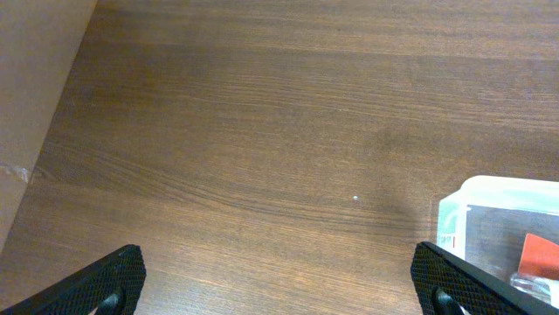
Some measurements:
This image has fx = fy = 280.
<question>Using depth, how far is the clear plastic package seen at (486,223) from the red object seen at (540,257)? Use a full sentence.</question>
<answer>The real-world distance between the clear plastic package seen at (486,223) and the red object seen at (540,257) is approximately 2.4 inches.</answer>
